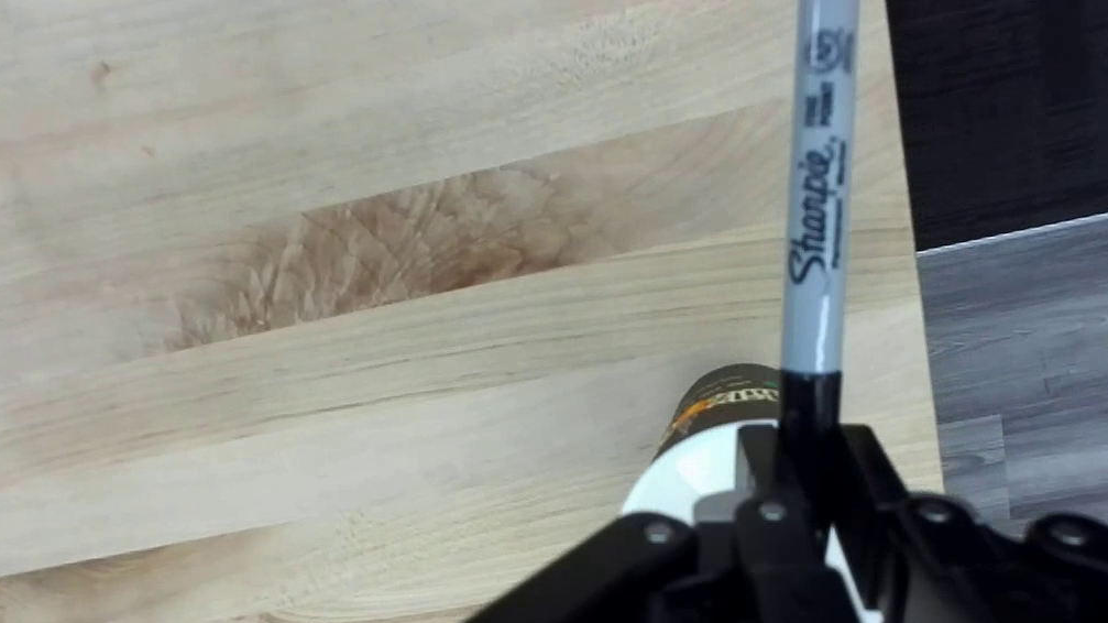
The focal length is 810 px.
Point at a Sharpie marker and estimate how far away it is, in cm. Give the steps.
Position in the image: (820, 221)
Opposite edges: (789, 212), (847, 215)
Span in the image = √((847 − 789)² + (215 − 212)²) = 58 px
Physical span ≈ 1.1 cm
Distance = focal length × physical span ÷ span in the image = 810 × 1.1 ÷ 58 = 15.4 cm
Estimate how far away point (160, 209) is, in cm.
31.8
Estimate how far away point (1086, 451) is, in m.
1.237
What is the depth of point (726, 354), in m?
0.328
